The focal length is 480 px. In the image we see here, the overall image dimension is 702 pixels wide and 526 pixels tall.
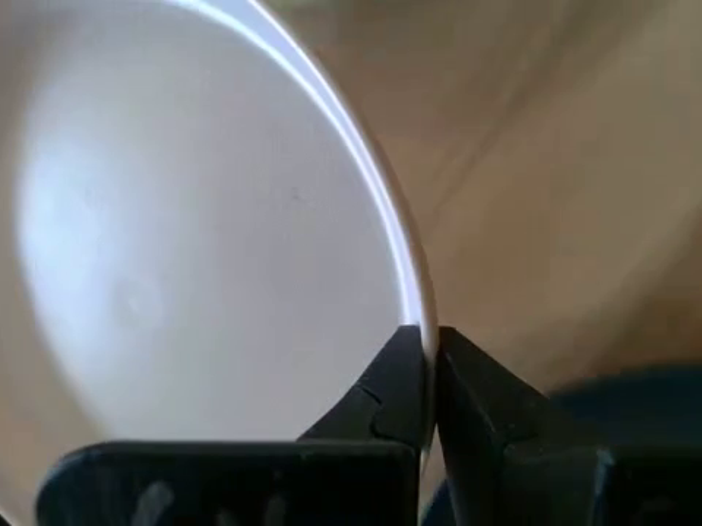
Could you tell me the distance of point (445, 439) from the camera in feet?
0.283

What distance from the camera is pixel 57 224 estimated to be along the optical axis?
160 millimetres

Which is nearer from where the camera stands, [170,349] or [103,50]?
[103,50]

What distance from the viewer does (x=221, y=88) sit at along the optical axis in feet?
0.398

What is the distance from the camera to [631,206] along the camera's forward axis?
0.154 metres

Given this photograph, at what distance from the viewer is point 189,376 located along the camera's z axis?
0.154 m

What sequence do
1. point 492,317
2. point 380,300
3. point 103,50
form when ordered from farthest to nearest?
point 492,317, point 103,50, point 380,300

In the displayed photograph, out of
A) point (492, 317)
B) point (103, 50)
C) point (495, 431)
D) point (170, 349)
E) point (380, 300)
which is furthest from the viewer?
point (492, 317)

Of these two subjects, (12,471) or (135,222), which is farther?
(12,471)

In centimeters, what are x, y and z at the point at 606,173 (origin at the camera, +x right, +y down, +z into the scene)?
(8.7, -3.1, 15.4)

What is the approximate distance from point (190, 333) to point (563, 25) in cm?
15.5

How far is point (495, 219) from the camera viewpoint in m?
0.168

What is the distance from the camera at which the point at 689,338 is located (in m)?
0.156

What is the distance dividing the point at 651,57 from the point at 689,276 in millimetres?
74

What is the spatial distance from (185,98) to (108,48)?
2.7 cm

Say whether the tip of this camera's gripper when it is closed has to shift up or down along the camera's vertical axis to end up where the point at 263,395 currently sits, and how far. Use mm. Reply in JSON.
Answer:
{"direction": "down", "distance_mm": 19}

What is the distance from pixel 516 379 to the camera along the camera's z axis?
7.6 centimetres

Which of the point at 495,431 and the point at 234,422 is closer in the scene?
the point at 495,431

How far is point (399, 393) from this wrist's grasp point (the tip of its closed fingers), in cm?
3.9

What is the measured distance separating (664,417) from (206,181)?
0.161 m

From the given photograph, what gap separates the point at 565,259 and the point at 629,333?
36 mm

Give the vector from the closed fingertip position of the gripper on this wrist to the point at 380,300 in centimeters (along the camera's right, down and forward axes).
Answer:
(-1.2, -1.1, 0.5)

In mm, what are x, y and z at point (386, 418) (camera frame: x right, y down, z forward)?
(5, 21, 63)

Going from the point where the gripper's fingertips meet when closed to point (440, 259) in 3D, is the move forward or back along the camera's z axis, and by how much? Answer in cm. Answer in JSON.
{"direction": "forward", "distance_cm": 6.9}

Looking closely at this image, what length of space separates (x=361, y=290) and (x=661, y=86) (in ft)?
0.392

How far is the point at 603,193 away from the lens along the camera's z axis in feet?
0.511

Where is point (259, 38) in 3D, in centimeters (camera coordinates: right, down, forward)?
(-2.1, -5.2, 11.1)
